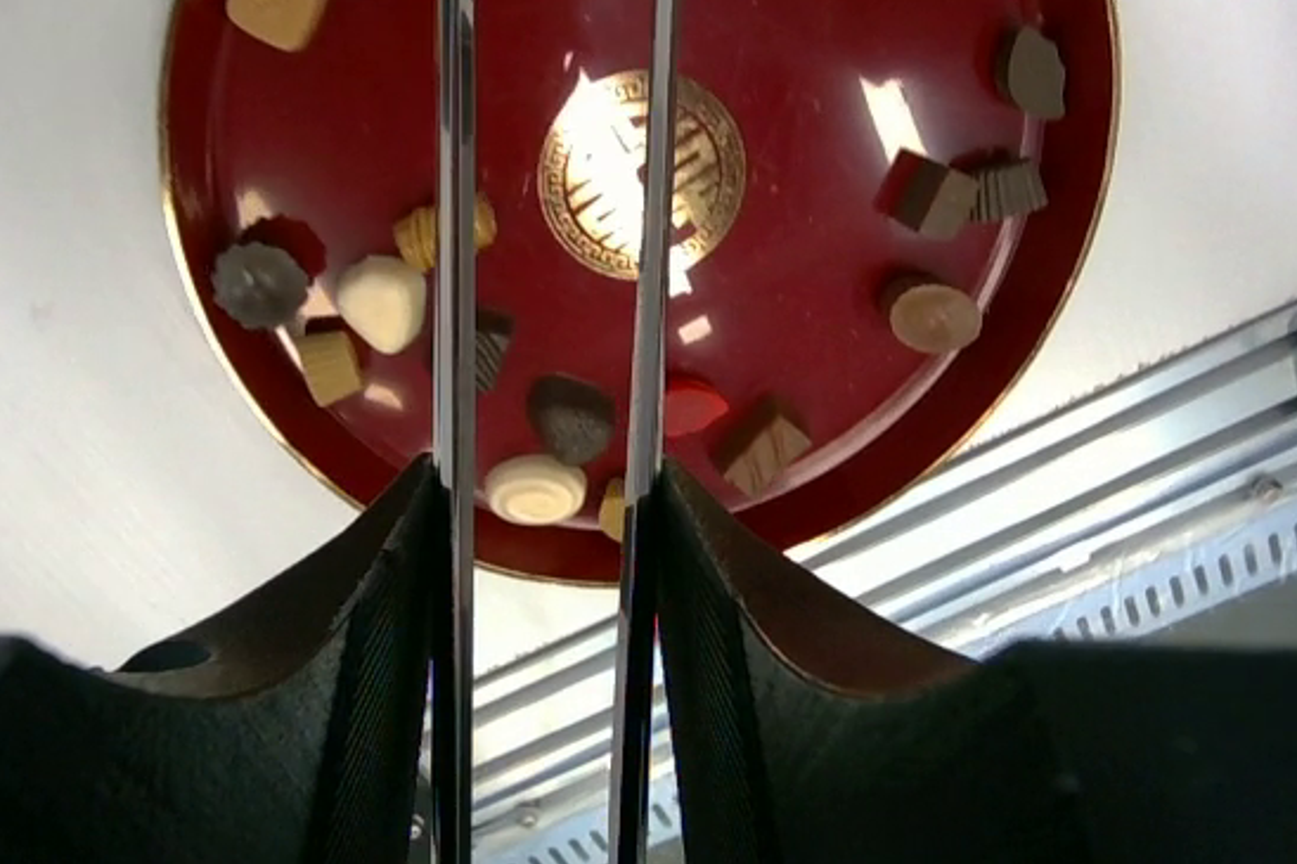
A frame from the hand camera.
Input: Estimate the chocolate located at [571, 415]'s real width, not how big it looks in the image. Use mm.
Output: It measures about 31mm.
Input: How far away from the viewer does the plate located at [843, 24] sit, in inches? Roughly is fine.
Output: About 12in.
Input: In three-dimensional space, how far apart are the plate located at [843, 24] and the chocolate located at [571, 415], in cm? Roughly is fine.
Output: Somewhere around 16cm.
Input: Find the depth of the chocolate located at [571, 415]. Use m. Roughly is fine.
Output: Maybe 0.33m.
